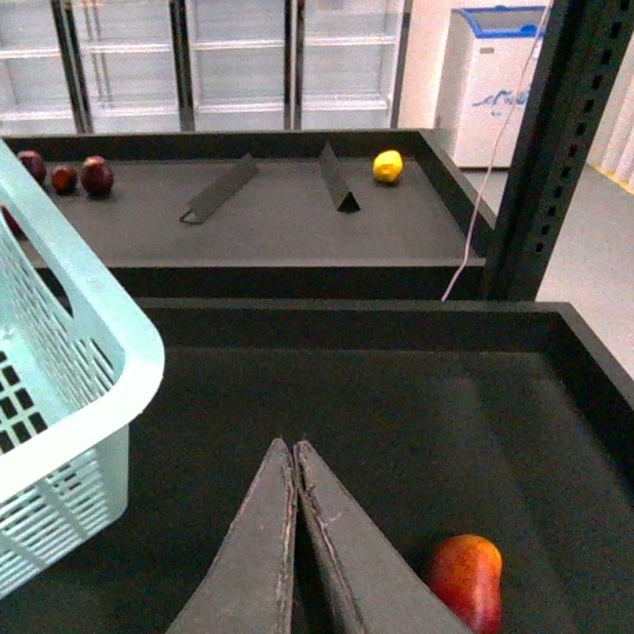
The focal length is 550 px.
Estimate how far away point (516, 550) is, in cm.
52.9
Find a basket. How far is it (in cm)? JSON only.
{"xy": [82, 276], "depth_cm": 25.6}
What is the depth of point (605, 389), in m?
0.644
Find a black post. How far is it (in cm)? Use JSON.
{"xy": [549, 153], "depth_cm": 66.2}
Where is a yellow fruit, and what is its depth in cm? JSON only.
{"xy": [390, 166], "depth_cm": 127.5}
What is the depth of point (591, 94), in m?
0.610
